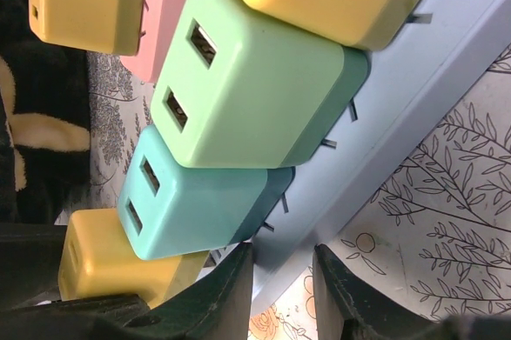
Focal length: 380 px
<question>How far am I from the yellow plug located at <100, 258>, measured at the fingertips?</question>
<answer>around 66mm</answer>
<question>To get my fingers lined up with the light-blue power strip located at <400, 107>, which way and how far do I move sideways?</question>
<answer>31mm right</answer>
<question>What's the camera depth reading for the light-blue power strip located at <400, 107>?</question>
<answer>around 100mm</answer>
